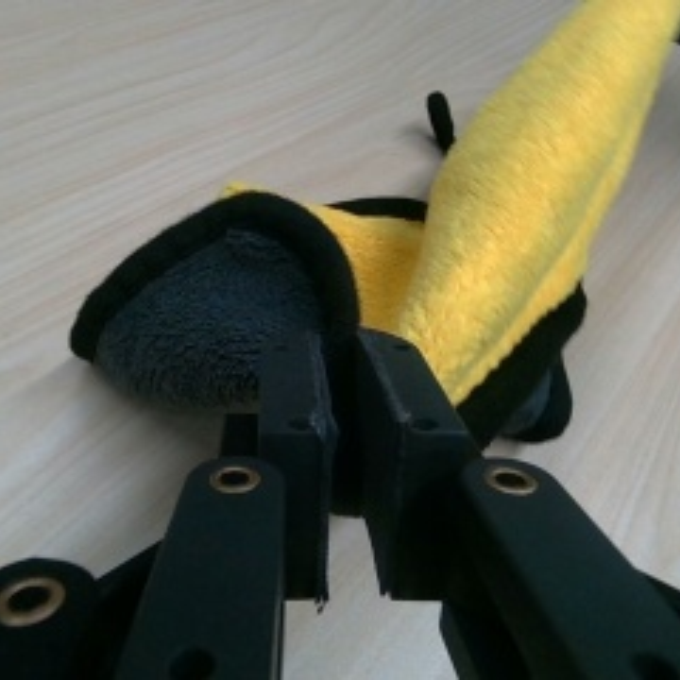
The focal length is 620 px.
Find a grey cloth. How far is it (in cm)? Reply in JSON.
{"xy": [233, 301], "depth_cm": 15.1}
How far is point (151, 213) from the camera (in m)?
0.253
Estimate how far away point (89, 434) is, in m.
0.187
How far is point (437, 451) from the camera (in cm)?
7.6
